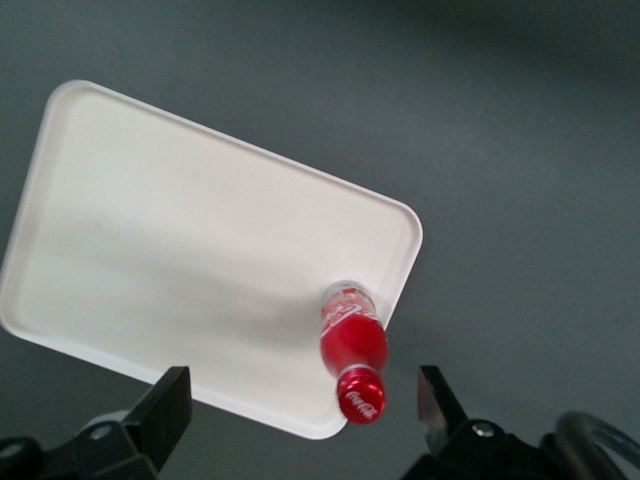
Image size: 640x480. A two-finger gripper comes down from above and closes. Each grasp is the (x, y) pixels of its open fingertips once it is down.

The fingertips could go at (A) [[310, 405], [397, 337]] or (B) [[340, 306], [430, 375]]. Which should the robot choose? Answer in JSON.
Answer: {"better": "A", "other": "misses"}

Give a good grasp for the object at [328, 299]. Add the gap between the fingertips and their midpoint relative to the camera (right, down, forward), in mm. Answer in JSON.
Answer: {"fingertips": [[316, 372], [392, 354]], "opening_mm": 51, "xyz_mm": [20, 80, 250]}

